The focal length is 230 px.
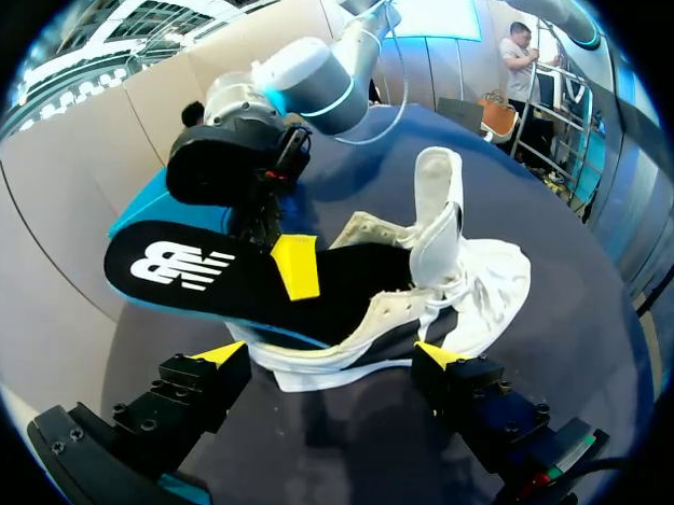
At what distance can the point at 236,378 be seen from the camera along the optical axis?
8.3 centimetres

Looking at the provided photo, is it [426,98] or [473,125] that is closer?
[473,125]

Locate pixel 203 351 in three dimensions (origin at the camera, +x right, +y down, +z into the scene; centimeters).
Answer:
(-17.5, 12.9, 24.2)

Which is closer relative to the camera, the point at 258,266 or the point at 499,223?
the point at 258,266

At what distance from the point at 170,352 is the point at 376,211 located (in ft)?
1.269

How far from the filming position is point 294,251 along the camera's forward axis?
0.437 ft

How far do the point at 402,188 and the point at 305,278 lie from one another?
1.000 ft

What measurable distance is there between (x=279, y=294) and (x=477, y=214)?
1.020 ft

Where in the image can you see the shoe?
(421, 297)

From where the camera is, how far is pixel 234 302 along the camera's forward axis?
109mm

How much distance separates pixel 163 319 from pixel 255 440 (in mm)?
267

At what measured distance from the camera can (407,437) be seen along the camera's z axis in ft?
0.466

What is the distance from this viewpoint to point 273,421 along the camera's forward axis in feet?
0.568

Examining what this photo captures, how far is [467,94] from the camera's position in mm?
1373

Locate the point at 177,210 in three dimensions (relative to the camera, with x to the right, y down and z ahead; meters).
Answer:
(-0.277, -0.076, 0.323)

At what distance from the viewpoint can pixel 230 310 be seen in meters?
0.104

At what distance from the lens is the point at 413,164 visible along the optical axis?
1.415 ft

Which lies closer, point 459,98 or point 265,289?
point 265,289
